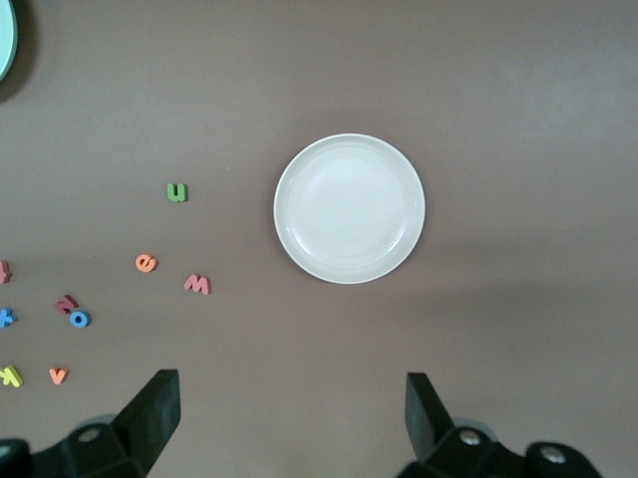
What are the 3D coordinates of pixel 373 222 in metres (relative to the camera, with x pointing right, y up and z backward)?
(0.071, 0.025, -0.529)

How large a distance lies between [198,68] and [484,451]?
529 mm

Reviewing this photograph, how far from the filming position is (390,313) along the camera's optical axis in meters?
0.556

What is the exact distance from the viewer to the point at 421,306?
0.553 meters

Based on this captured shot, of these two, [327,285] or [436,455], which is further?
[327,285]

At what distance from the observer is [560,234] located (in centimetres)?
53.1

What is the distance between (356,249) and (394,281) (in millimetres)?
72

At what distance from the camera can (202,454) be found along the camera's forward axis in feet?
1.988

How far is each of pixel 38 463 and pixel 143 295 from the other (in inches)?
19.43

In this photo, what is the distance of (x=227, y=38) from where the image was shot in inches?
19.38

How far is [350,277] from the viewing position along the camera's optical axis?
53.2 cm

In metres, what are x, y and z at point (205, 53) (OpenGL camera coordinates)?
(-0.150, 0.243, -0.496)

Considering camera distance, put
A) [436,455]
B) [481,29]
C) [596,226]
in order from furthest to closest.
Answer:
[596,226], [481,29], [436,455]

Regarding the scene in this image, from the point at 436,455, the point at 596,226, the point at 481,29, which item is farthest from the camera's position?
the point at 596,226

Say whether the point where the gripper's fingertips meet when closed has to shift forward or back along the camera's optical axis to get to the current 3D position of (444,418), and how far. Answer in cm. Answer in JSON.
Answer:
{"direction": "back", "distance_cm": 4.9}

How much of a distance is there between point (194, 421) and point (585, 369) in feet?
1.956

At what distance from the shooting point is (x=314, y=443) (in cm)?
59.8

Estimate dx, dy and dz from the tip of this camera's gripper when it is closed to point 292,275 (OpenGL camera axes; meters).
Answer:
(-0.030, 0.010, -0.385)

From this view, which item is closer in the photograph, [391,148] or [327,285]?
[391,148]

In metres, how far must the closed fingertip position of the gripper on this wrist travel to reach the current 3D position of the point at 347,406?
0.467

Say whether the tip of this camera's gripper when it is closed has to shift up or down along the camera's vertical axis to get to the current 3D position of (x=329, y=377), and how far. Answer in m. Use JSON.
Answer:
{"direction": "down", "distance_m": 0.147}

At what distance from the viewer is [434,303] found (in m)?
0.552

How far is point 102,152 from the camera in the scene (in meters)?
0.522

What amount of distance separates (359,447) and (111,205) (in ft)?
1.694

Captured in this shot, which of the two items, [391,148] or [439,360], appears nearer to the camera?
[391,148]

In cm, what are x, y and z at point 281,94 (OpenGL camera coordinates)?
(-5.2, 19.2, -50.4)

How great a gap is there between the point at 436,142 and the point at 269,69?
9.40 inches
